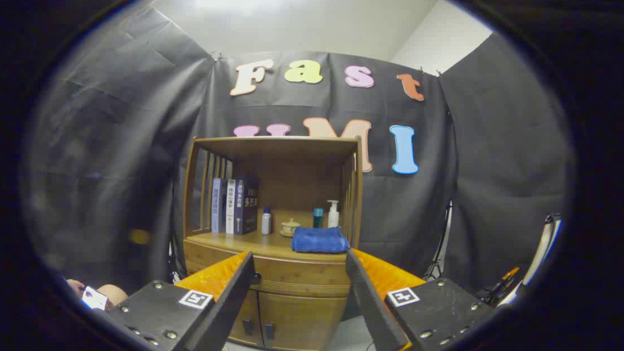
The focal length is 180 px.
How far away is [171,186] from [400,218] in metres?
1.257

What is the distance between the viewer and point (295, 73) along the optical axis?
966 mm

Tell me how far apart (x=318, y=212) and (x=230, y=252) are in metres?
0.397

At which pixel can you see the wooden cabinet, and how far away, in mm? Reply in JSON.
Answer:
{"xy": [276, 288], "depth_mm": 428}

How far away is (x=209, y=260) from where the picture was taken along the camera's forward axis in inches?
17.44

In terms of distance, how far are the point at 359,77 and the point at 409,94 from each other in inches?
13.67

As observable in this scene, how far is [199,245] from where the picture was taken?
453 millimetres

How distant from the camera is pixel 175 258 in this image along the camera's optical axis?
0.759 m

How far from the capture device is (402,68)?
98.8 centimetres

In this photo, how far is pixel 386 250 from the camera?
33.15 inches

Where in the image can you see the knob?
[257,278]

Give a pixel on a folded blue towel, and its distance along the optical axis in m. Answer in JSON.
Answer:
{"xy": [319, 239], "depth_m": 0.523}

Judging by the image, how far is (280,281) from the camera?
43.2 cm

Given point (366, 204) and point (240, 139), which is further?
point (366, 204)

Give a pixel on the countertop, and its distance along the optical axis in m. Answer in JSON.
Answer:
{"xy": [253, 244], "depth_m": 0.557}

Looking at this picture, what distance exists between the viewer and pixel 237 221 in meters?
0.668

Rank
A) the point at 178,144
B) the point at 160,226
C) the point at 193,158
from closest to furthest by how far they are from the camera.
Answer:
the point at 193,158, the point at 160,226, the point at 178,144

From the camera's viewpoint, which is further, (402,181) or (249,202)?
(402,181)

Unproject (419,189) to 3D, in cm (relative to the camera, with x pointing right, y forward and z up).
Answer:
(58.6, 87.9, -7.8)

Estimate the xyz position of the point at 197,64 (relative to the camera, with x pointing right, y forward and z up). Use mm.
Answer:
(-744, 811, 868)

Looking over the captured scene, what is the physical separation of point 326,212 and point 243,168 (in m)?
0.473
